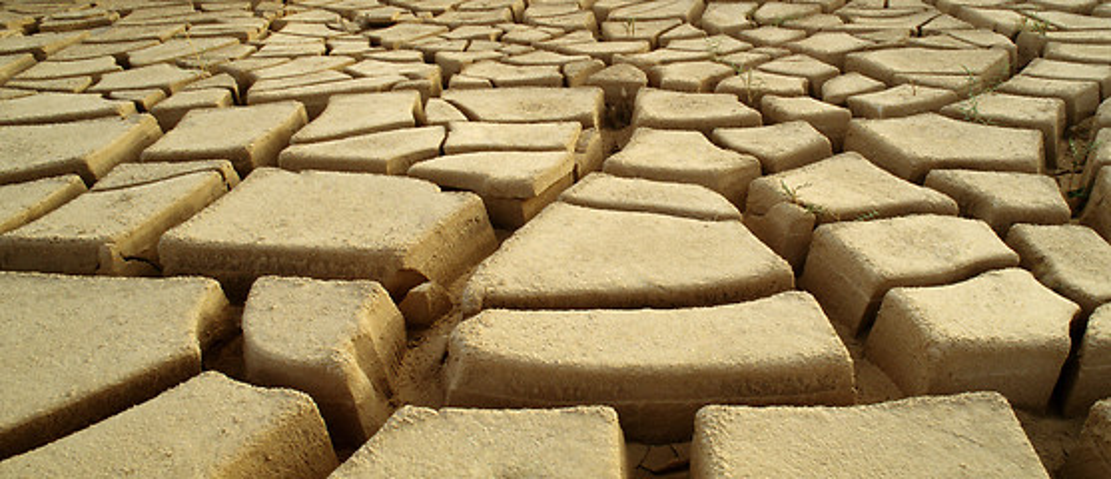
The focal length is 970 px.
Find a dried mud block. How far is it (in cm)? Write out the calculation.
Pixel: (653, 360)
Endpoints: (449, 364), (848, 360)
Apparent size = sqrt((848 - 449)^2 + (364 - 360)^2) = 399 px
Actual size: about 25.0 cm
Depth = focal length * actual size / apparent size = 970 * 25.0 / 399 = 60.8 cm
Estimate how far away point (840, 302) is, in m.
0.735
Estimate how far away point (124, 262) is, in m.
0.785
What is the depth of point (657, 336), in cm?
61.9
